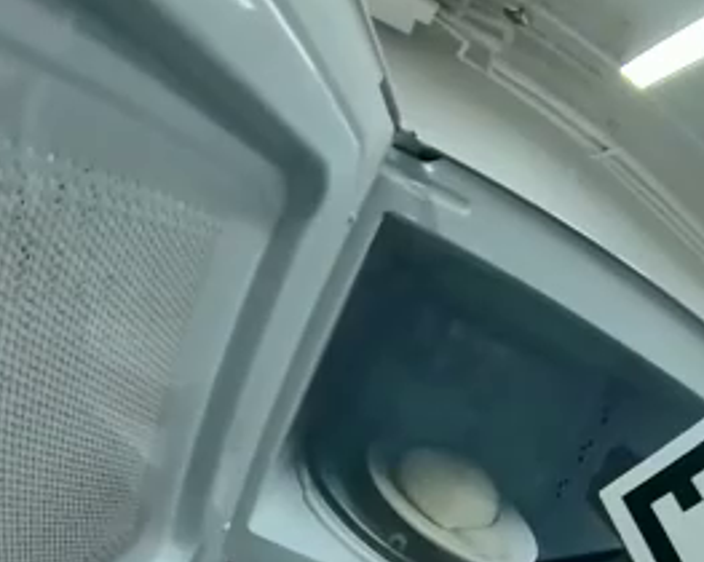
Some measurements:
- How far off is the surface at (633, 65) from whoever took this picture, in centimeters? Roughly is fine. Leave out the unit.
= 215
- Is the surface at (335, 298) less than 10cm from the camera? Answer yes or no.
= no
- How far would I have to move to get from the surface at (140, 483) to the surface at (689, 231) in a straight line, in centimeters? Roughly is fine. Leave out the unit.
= 419
